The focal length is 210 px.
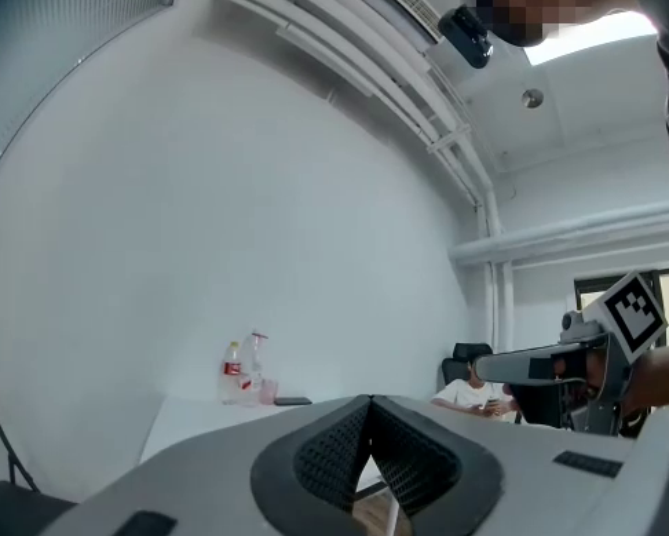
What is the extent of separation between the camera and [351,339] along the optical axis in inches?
43.56

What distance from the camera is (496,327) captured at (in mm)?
1590

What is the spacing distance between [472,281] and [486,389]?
132.0 centimetres

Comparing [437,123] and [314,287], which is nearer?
[314,287]

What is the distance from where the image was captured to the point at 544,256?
147.7 cm

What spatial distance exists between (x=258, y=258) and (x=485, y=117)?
8.373 ft

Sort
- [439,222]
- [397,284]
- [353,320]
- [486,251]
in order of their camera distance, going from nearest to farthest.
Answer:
[353,320]
[397,284]
[486,251]
[439,222]

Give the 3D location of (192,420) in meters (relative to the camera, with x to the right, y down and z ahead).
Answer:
(-0.472, 0.459, 0.502)

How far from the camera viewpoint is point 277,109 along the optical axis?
111.1 cm

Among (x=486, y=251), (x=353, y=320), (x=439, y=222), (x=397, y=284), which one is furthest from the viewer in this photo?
(x=439, y=222)

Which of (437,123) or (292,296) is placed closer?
(292,296)

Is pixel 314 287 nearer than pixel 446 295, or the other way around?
pixel 314 287

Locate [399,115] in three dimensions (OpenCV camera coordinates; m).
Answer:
(0.471, -1.232, 1.433)

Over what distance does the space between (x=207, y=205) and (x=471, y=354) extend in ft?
6.621

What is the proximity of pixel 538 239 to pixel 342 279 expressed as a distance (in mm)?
1654

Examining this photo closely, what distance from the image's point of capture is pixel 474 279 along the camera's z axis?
6.776ft

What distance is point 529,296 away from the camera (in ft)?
4.969

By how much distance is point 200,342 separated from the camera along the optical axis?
0.711m

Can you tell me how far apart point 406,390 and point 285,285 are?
1130mm

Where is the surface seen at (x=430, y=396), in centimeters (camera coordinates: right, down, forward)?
(78.2, 107.2, 141.9)

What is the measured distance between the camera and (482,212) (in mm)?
2004

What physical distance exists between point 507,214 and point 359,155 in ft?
5.665

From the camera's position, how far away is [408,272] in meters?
1.508
